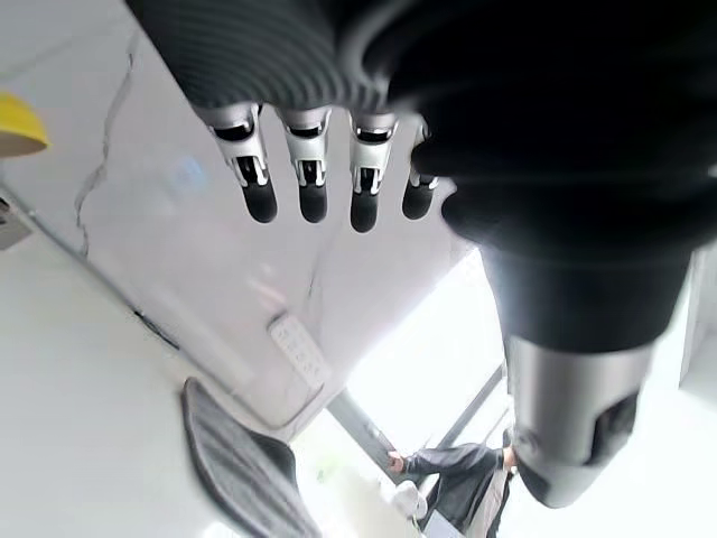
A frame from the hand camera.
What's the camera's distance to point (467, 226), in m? Maybe 0.069 m.
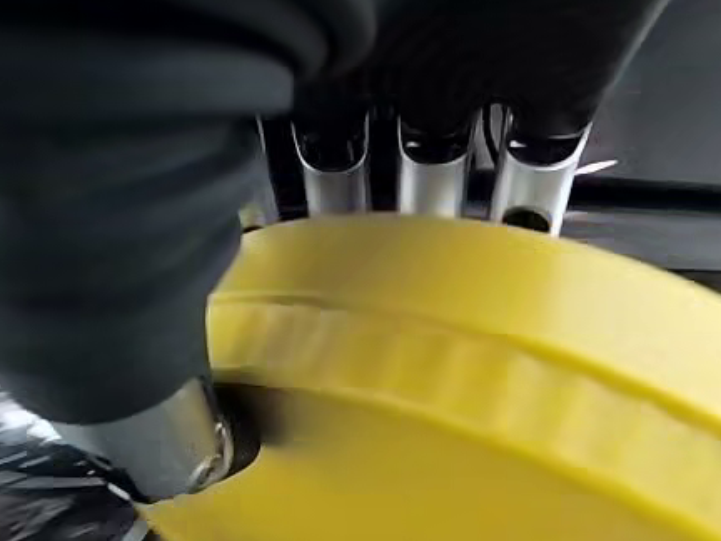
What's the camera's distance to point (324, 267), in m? Maybe 0.094 m.
